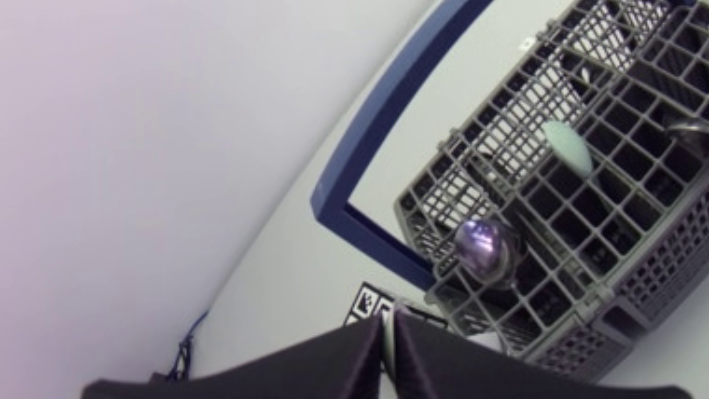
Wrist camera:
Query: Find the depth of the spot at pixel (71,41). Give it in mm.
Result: 499
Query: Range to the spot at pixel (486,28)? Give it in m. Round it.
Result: 0.49
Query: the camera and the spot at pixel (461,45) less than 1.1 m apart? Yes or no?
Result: Yes.
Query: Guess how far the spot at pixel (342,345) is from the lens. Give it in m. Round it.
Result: 0.07
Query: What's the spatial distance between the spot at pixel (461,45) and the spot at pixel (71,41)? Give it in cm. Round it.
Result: 57
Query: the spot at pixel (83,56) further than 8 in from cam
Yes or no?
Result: Yes.
